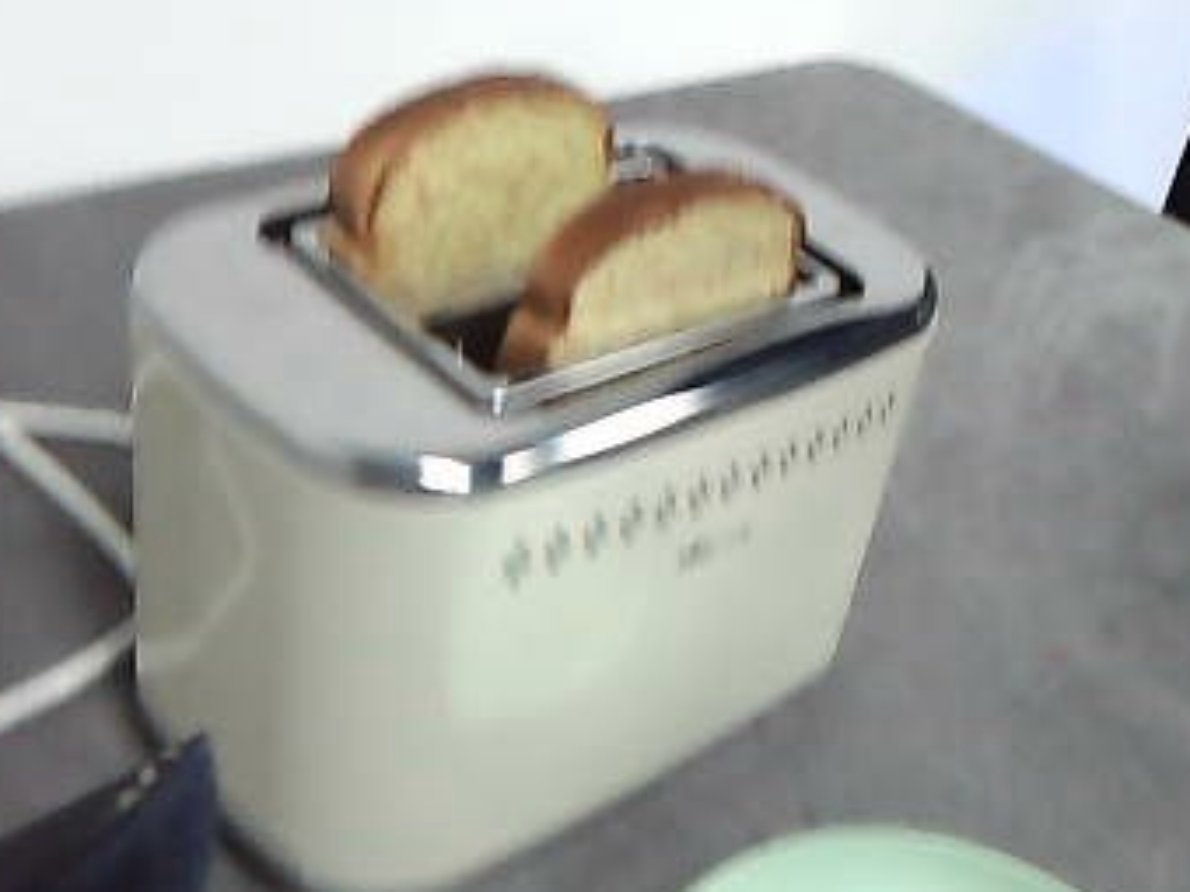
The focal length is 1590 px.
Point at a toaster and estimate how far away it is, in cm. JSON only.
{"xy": [456, 596], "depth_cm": 42.6}
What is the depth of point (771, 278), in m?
0.498
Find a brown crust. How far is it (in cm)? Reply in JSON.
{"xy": [642, 204], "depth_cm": 44.4}
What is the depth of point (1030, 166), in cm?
115.0
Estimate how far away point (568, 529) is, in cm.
43.9
